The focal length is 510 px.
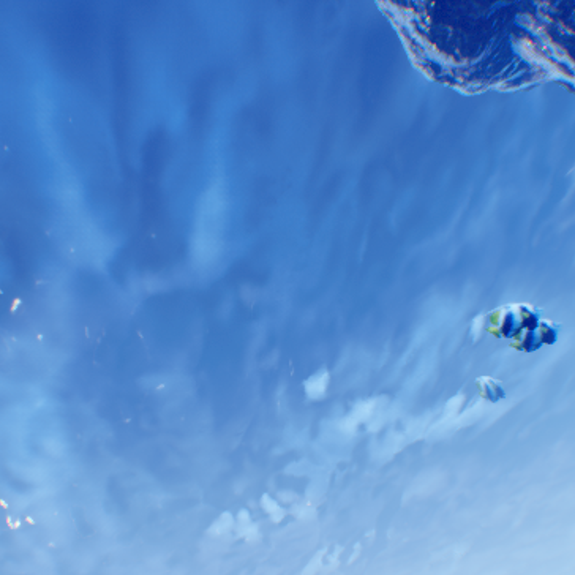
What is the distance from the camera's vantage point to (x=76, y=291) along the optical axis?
382 inches

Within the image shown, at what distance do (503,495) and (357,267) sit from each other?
58.0ft

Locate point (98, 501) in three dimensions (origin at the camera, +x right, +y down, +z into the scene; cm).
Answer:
(-546, 621, 1370)

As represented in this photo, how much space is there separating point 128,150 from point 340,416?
390 inches

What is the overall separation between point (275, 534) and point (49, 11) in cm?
1752

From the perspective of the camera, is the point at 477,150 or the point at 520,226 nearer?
the point at 477,150

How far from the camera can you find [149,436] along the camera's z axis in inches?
504

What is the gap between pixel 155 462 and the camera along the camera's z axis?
1349 cm

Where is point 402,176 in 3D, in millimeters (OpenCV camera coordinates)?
(2301, -2174, 10757)

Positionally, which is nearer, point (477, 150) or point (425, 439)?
point (477, 150)

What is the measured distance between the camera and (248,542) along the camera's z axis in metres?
18.1

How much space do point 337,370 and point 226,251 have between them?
521 centimetres

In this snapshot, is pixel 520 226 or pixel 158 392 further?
pixel 520 226

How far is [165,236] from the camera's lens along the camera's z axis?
9695mm

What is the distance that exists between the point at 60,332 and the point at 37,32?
5334 mm

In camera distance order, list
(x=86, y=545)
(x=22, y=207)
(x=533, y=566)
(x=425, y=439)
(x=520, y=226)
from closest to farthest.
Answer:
1. (x=22, y=207)
2. (x=520, y=226)
3. (x=86, y=545)
4. (x=425, y=439)
5. (x=533, y=566)

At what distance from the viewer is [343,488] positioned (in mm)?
17924

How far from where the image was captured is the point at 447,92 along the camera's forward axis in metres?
10.0

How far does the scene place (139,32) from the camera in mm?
7755

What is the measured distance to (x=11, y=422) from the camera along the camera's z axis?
36.1 feet

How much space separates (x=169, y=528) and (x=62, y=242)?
11.0 metres

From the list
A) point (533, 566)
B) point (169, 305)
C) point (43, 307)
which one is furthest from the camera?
point (533, 566)

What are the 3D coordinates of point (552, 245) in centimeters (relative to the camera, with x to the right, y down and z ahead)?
(681, -98, 1362)
